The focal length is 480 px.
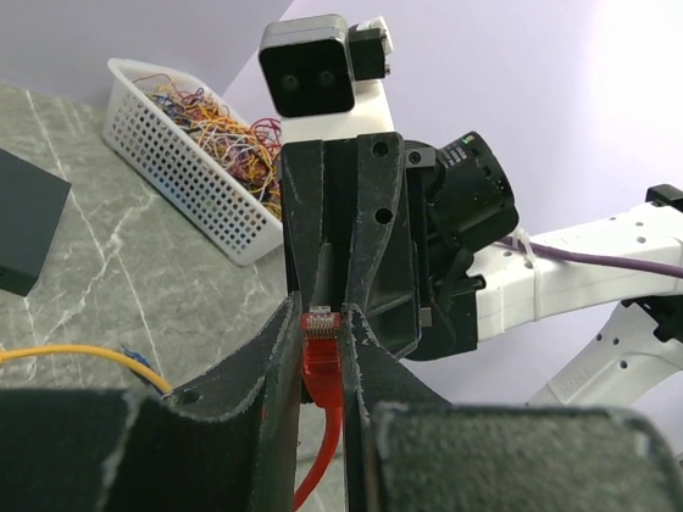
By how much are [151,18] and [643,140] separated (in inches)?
28.86

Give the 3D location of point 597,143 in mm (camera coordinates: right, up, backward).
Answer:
(383, 169, -708)

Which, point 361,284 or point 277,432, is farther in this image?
point 361,284

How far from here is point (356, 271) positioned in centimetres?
18.9

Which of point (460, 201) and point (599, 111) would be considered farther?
point (599, 111)

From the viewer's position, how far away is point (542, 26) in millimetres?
719

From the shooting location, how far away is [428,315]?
23.2 centimetres

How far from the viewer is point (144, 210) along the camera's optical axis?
2.020ft

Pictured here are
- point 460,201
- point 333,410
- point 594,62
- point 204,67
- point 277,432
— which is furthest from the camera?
point 204,67

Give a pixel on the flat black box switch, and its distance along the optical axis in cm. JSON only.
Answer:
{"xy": [4, 221], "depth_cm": 40.3}

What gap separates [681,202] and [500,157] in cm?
39.8

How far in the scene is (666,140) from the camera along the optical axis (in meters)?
0.675

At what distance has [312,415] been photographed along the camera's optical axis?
0.555 meters

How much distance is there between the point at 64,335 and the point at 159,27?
1.677 feet

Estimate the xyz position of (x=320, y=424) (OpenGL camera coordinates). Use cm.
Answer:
(-2.5, -19.5, -55.0)

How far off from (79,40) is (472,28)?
577 mm

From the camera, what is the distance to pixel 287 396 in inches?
3.86

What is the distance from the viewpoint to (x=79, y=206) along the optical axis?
20.82 inches
